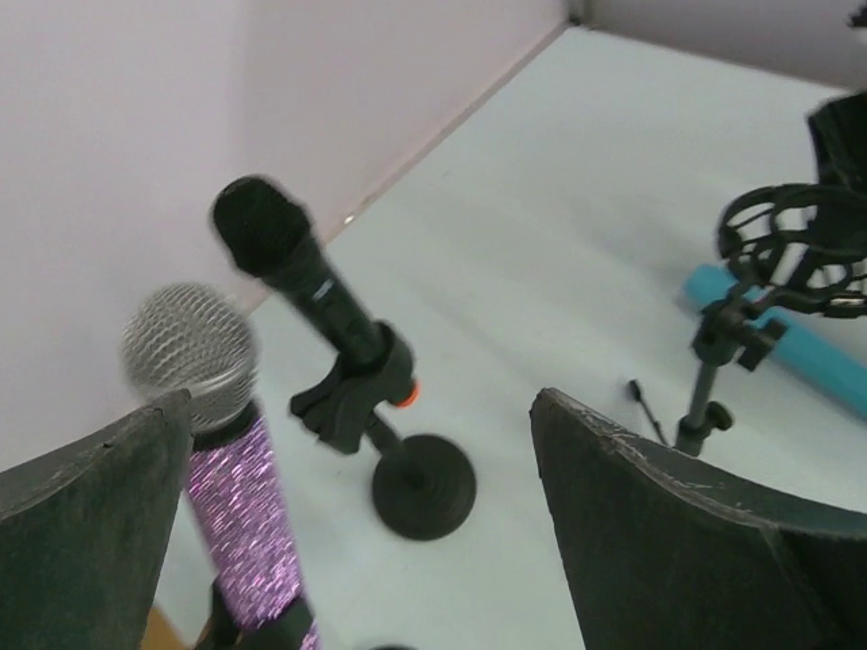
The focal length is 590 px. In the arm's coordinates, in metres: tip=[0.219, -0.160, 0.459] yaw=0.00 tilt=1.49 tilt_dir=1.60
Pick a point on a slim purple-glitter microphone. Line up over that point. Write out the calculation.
Slim purple-glitter microphone: pixel (188, 341)
Going straight down, the gripper lands at: (550, 634)
Gap right in the image: about -0.071 m
Gap up in the image: about 0.045 m
Image right, in the arm's axes = (cos(yaw), sin(yaw)) = (cos(0.00), sin(0.00)) = (1.000, 0.000)
Image up, in the arm's axes = (-sin(yaw), cos(yaw)) = (0.000, 1.000)
Move = gap right * image right + gap up * image up = -0.071 * (1.000, 0.000) + 0.045 * (0.000, 1.000) = (-0.071, 0.045) m
Goal = tip + move = (0.219, -0.160) + (-0.071, 0.045) = (0.148, -0.115) m
Length of the move = sqrt((-0.071)^2 + 0.045^2) = 0.084 m
Already lined up (within 0.02 m)? 0.084 >= 0.02, so no
